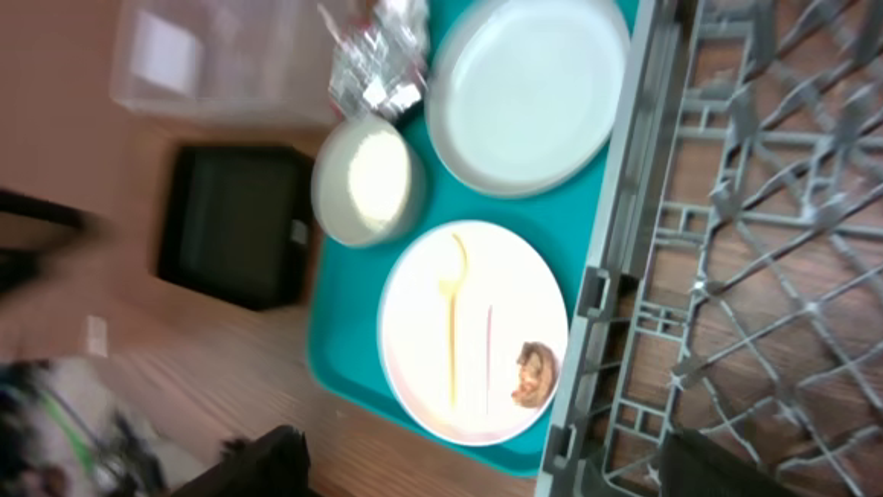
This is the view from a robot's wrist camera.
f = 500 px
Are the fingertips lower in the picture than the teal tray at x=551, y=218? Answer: Yes.
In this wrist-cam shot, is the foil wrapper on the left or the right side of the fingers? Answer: Going by the photo, left.
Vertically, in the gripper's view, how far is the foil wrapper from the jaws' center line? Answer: Just 41 mm up.
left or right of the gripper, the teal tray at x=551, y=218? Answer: It's right for the teal tray.
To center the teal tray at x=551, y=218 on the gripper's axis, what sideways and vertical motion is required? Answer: The gripper should go 53 mm right and 58 mm down.
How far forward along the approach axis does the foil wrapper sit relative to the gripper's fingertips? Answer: About 415 mm, forward only.
